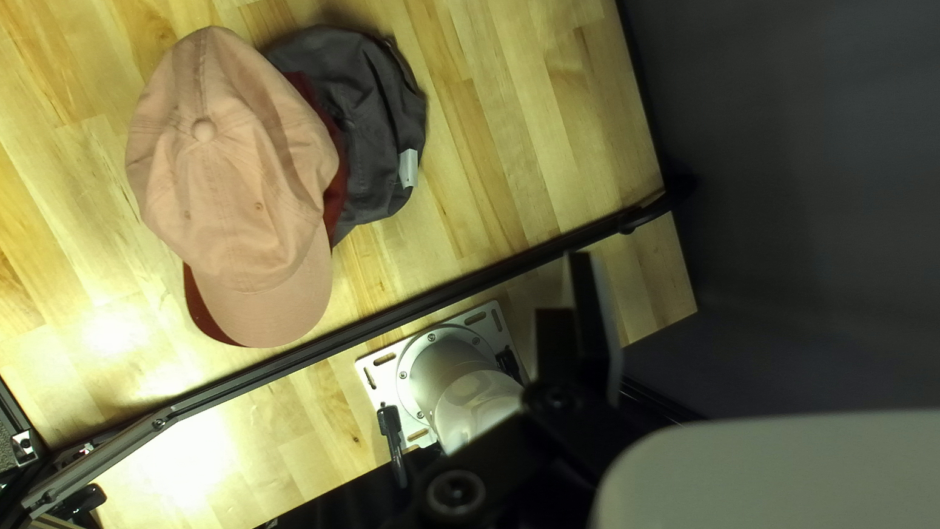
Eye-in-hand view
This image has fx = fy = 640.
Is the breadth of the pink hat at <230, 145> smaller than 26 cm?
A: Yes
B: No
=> A
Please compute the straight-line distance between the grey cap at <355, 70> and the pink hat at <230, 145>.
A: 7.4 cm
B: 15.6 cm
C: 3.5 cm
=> B
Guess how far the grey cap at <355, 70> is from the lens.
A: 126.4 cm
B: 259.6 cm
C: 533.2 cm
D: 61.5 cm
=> D
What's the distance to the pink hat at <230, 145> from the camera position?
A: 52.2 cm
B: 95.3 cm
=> A
